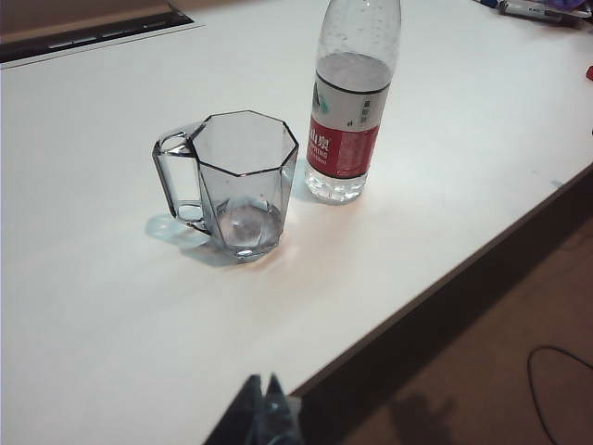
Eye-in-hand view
- more remote of pixel (261, 34) and the worktop seen at (102, 315): Pixel (261, 34).
- farther from camera (pixel (244, 347) vs pixel (547, 385)): Pixel (547, 385).
- estimated 3D distance, the worktop seen at (102, 315) to pixel (128, 224): 0.093 meters.
- range to pixel (485, 169): 0.483 meters.
- pixel (6, 147) z distance from camera: 0.439 meters.
- foreground pick, pixel (103, 332) vs pixel (128, 224): Pixel (103, 332).
- distance pixel (547, 385) to pixel (485, 169): 0.917 meters.
- est. distance pixel (244, 347) to pixel (261, 34): 0.536 meters.
